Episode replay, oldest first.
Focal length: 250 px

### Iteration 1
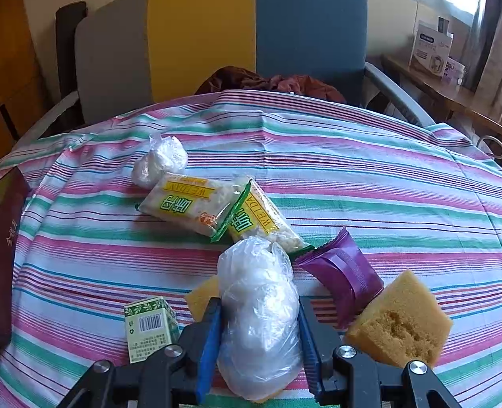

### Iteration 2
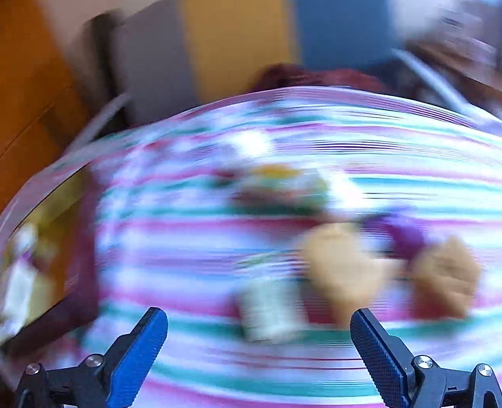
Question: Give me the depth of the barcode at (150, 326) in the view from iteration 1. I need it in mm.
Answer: 129 millimetres from the camera.

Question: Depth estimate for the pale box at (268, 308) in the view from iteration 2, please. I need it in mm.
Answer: The depth is 169 millimetres.

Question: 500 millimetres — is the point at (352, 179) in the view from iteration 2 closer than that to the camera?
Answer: Yes.

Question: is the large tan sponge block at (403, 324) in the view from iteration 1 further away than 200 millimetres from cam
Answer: No.

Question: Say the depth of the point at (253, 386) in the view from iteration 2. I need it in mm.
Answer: 153 millimetres from the camera.

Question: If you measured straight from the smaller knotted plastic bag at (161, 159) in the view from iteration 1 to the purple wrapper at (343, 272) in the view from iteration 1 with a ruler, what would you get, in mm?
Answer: 210 millimetres or so.

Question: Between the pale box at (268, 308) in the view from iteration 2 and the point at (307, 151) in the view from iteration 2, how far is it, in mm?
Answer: The distance is about 228 millimetres.

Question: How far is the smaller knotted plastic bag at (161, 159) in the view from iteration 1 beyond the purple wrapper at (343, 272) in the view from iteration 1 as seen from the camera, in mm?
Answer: Looks like 99 millimetres.

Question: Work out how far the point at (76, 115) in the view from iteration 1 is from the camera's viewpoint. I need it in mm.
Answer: That's 843 millimetres.

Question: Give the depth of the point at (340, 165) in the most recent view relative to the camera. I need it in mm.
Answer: Approximately 298 millimetres.

